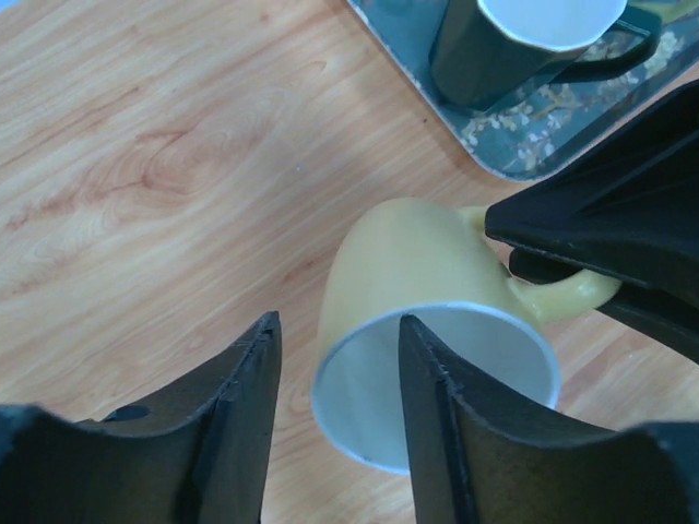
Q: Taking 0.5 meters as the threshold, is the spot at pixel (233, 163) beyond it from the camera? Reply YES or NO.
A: NO
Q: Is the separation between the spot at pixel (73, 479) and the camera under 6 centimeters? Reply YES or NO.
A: YES
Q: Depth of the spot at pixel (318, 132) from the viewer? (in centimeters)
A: Approximately 32.8 centimeters
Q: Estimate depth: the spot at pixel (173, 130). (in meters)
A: Approximately 0.316 meters
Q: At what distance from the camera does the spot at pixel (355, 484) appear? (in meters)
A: Approximately 0.299 meters
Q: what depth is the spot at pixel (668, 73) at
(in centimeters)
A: Approximately 36.4 centimeters
